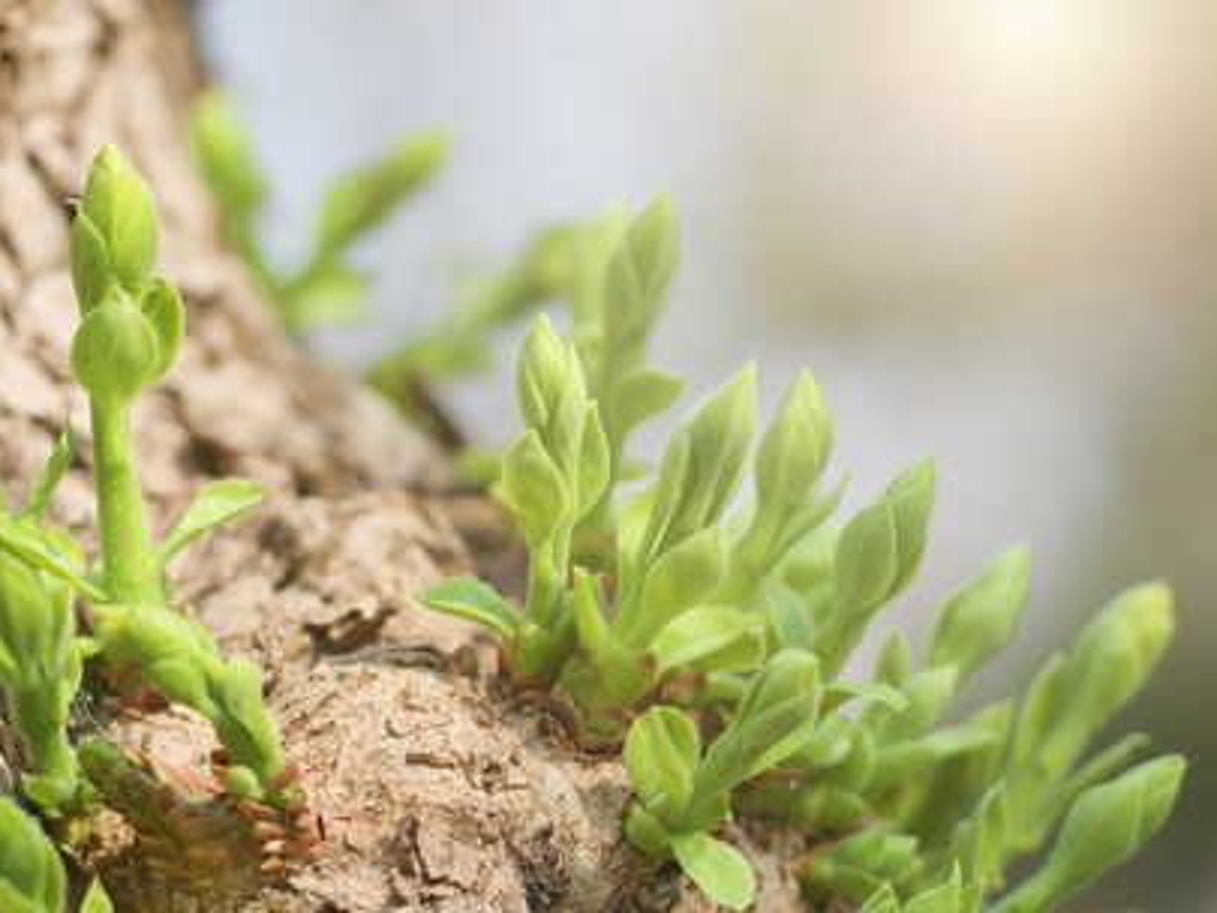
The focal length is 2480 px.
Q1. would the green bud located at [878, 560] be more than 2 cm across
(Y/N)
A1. N

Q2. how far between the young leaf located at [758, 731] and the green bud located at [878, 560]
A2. It's about 2.5 cm.

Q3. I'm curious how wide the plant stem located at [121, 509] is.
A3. That'd be about 0.4 cm.

